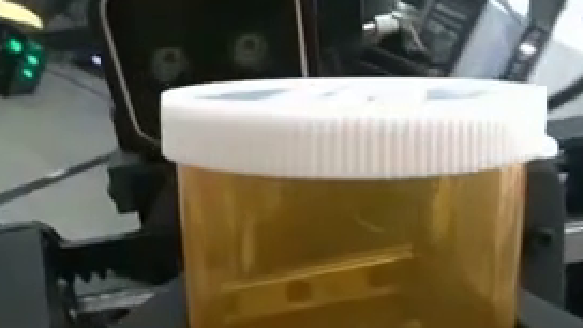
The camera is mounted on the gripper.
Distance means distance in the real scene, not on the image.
Prompt: How far from the spot at x=103, y=191 is the spot at x=489, y=219?
Response: Straight line: 150.3in.

Prompt: How far away from the viewer does the spot at x=103, y=133 sit?
Response: The depth is 189.4in.

Prompt: Please tell me the depth of the spot at x=200, y=303 as seen from the camera.
Response: 3.2in, roughly.

